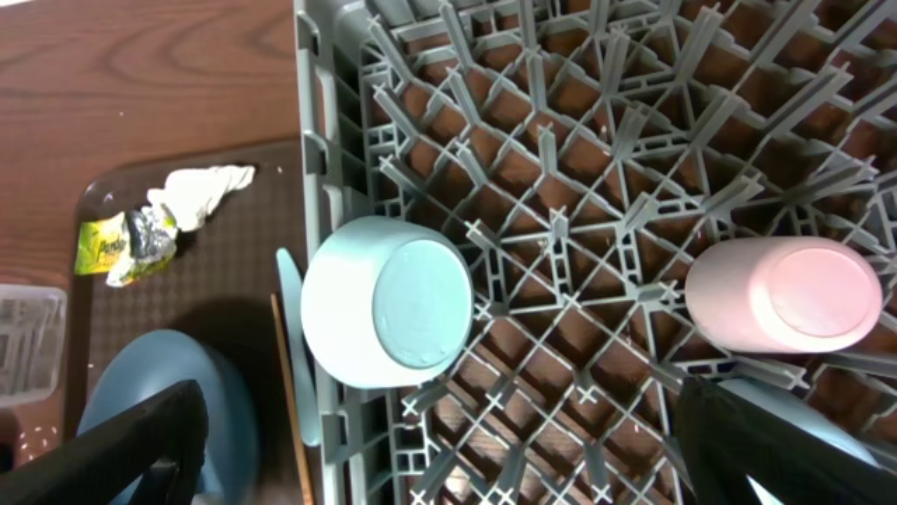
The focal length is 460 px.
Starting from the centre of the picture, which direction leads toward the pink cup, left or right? right
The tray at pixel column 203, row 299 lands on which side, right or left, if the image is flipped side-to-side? right
